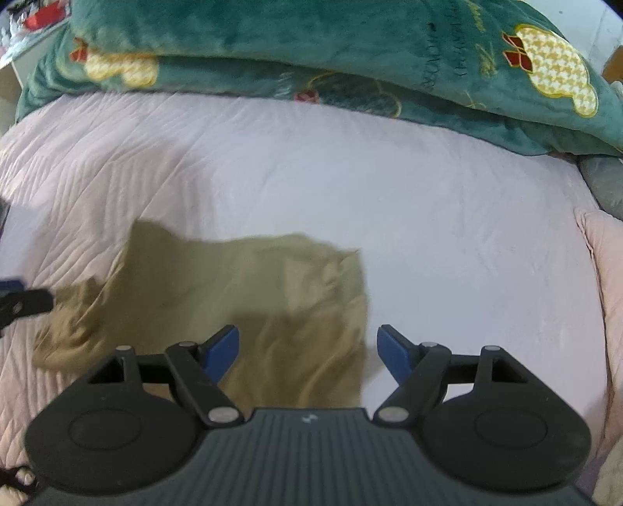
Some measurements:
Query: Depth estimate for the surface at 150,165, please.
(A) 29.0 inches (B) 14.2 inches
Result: (B) 14.2 inches
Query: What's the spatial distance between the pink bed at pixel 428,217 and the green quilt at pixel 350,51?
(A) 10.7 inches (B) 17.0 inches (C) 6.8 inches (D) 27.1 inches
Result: (A) 10.7 inches
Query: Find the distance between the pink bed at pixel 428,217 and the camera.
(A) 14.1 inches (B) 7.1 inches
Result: (A) 14.1 inches
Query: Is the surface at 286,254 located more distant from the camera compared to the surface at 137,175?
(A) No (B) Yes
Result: (A) No
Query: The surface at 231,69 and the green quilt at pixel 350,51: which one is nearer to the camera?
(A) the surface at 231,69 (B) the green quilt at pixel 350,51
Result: (B) the green quilt at pixel 350,51
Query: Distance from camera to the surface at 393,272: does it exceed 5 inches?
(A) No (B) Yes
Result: (B) Yes
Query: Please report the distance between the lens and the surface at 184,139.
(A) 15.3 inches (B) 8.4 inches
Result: (A) 15.3 inches
